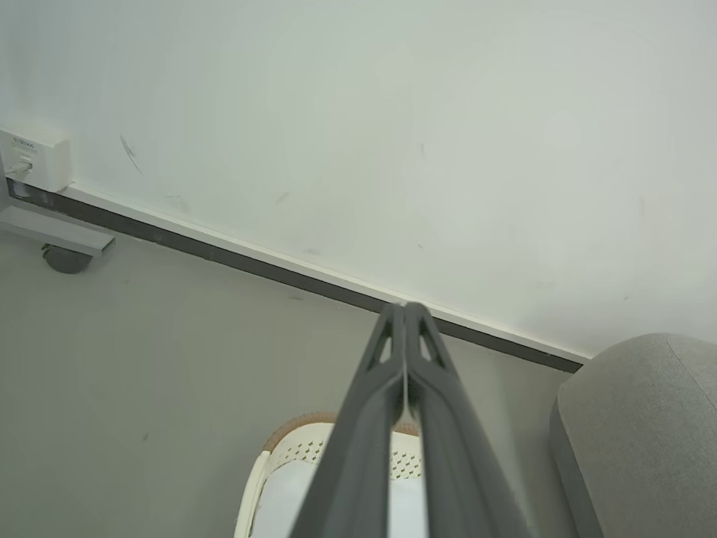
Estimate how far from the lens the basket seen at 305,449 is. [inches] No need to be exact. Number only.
18
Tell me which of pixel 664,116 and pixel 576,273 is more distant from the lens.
pixel 576,273
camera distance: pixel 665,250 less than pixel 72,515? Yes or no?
No
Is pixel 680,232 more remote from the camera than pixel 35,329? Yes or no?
Yes
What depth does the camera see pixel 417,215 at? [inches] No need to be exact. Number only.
27
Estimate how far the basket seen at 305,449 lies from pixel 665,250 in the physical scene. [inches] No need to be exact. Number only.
30
